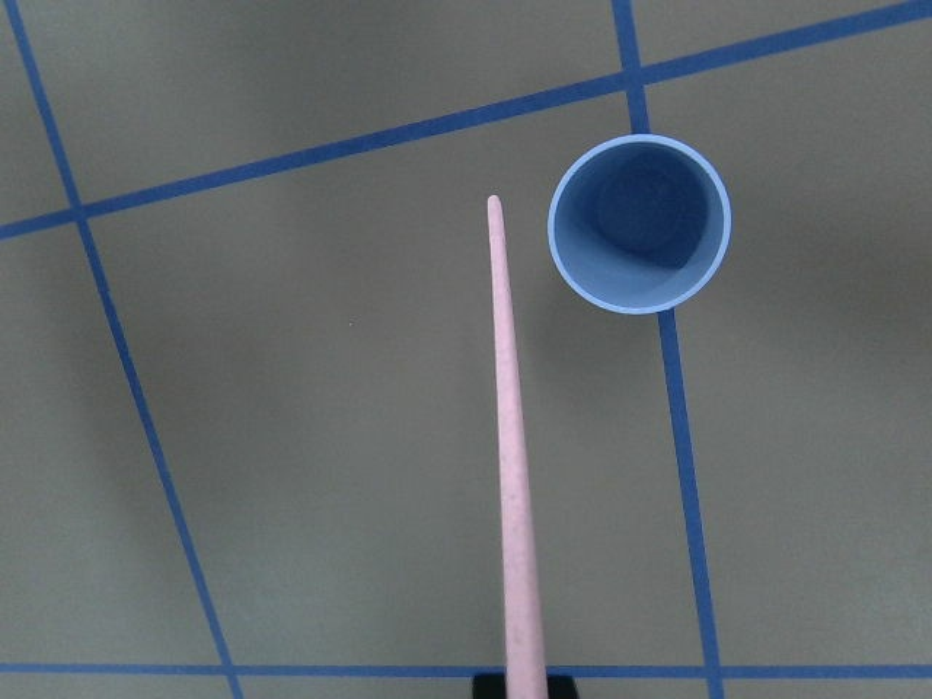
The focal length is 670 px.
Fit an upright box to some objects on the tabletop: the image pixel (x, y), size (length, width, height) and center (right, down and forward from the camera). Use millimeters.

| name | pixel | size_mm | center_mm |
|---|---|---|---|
| blue cup | [640, 223] | [78, 78, 98] | [89, -69, 349] |

